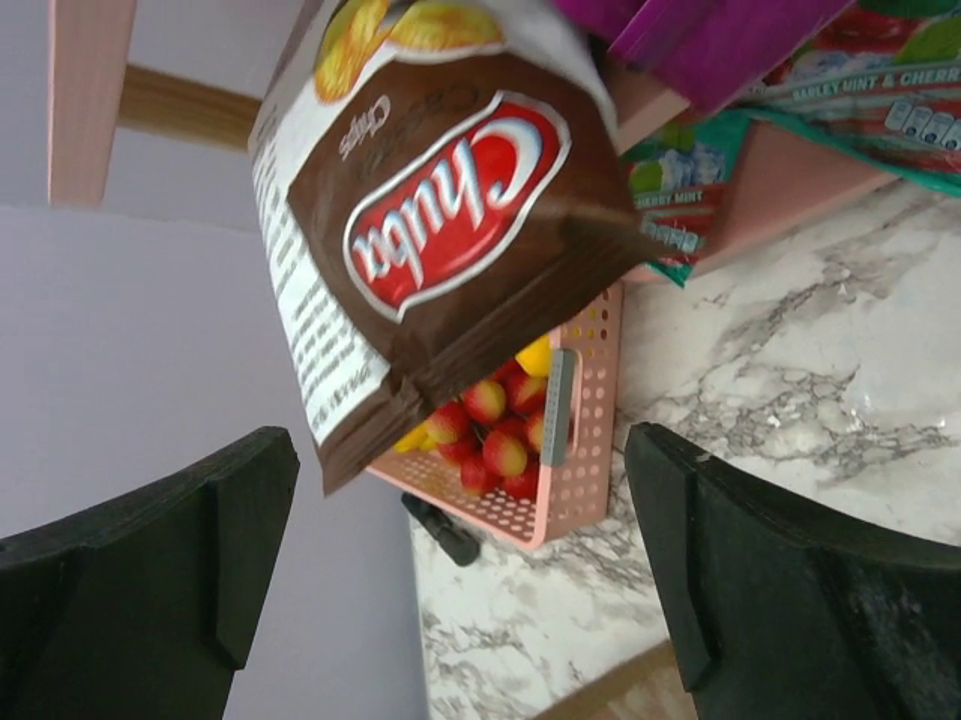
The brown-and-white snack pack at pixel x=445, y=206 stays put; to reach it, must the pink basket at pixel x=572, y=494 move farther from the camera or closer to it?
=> closer
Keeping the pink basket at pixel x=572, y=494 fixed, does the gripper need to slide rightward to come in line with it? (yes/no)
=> yes
